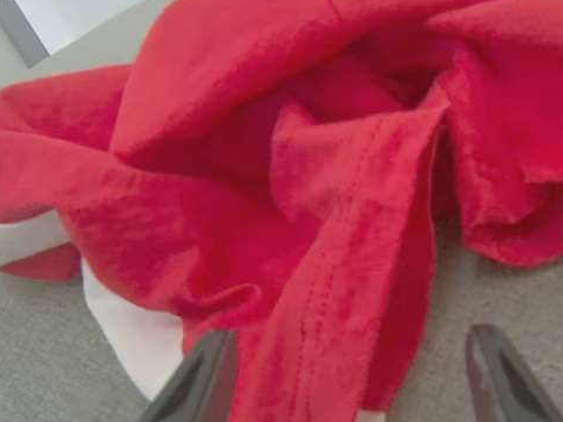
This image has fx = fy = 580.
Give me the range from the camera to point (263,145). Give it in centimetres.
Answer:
~19.2 centimetres
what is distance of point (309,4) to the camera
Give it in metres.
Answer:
~0.178 metres
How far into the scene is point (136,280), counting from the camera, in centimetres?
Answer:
~19.7 centimetres
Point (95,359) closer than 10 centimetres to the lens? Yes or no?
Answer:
no
